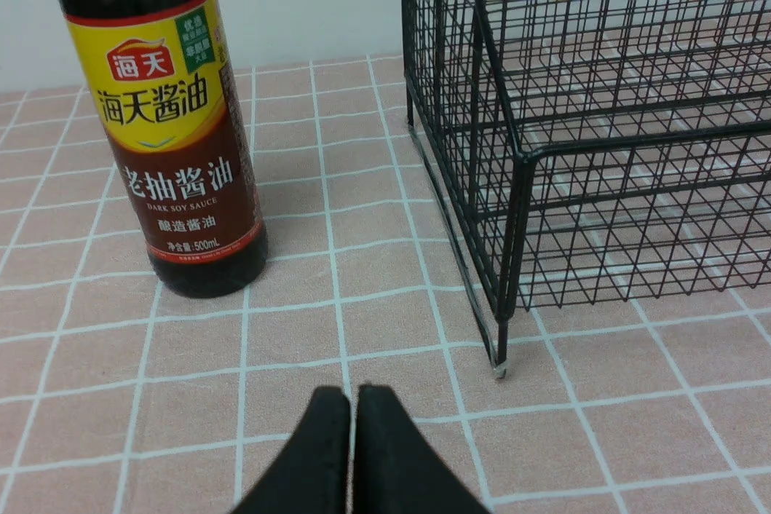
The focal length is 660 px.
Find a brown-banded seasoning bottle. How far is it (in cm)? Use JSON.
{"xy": [175, 161], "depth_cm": 31.3}
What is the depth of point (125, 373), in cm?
34.2
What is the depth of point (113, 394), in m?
0.33
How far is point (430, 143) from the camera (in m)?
0.44
